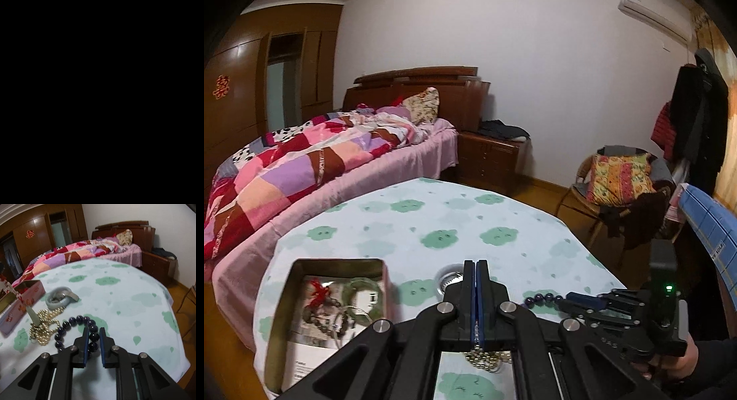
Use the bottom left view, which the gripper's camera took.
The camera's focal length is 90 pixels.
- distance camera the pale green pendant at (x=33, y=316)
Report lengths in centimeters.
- 14.0 centimeters
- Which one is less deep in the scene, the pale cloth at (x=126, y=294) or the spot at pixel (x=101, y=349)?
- The spot at pixel (x=101, y=349)
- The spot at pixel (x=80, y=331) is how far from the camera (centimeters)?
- 14.5 centimeters
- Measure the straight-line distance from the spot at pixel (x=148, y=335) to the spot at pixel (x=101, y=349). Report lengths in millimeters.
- 78 millimeters
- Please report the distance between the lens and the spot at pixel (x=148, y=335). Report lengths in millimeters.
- 114 millimeters
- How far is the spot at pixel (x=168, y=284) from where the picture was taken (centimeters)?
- 122.0 centimeters
